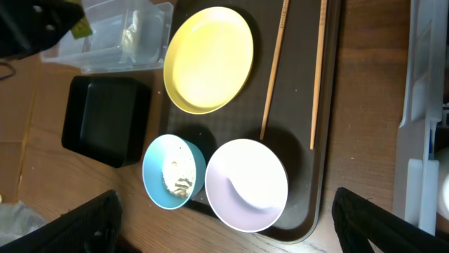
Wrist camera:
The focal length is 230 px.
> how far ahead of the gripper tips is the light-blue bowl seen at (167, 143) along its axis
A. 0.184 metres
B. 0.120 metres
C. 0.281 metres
C
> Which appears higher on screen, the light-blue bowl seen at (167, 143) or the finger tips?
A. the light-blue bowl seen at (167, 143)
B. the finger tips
A
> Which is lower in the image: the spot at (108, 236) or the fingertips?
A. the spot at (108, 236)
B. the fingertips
A
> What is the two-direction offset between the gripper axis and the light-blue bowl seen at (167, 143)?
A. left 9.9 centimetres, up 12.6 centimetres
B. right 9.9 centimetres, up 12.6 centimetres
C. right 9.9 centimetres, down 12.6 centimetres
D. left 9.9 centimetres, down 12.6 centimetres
D
